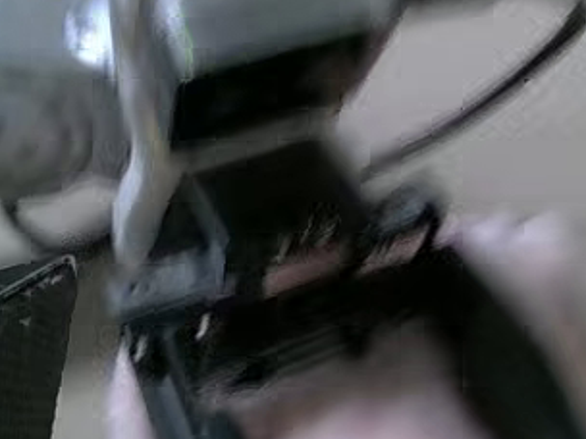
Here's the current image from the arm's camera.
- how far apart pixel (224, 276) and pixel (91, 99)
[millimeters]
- 91 mm.
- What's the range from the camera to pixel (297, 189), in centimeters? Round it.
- 17 cm.
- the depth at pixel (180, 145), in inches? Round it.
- 6 in.
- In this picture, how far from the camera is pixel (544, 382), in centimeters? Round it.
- 15 cm.
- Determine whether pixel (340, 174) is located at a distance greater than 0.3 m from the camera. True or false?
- False.
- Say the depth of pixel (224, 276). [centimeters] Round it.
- 16 cm.
